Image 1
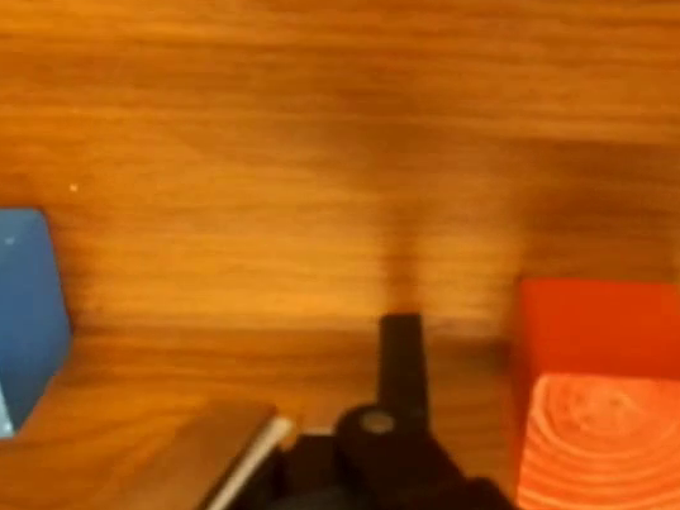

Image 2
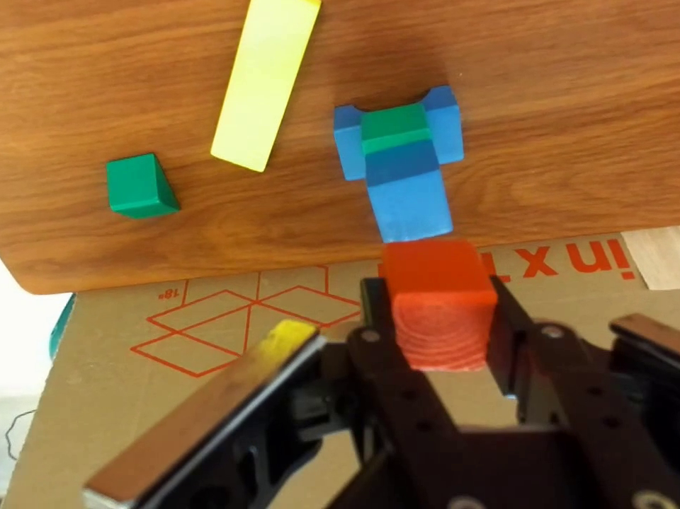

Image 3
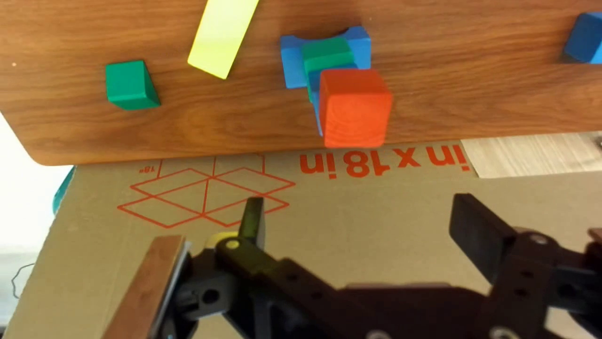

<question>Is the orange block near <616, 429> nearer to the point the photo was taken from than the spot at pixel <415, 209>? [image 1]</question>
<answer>yes</answer>
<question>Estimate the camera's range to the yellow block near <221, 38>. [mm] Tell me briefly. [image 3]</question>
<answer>The camera is 241 mm from the yellow block near <221, 38>.</answer>
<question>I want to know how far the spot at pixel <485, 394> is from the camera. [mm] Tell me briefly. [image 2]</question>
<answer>The spot at pixel <485, 394> sits about 286 mm away.</answer>
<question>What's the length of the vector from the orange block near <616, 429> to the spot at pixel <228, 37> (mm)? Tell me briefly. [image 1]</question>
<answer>It comes to 89 mm.</answer>
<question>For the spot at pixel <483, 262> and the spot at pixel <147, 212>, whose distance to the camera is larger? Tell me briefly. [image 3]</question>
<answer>The spot at pixel <147, 212> is farther.</answer>
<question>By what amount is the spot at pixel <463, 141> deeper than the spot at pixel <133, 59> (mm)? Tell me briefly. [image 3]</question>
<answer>Approximately 77 mm.</answer>
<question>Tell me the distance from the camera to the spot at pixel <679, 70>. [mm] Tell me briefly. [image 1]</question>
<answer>Estimated at 149 mm.</answer>
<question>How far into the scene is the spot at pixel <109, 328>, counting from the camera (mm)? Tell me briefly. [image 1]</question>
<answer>187 mm, roughly.</answer>
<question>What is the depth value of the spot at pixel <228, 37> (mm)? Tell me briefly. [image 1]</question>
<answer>Somewhere near 155 mm.</answer>
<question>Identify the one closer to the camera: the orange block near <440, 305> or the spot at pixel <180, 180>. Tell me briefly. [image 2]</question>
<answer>I'd say the orange block near <440, 305>.</answer>
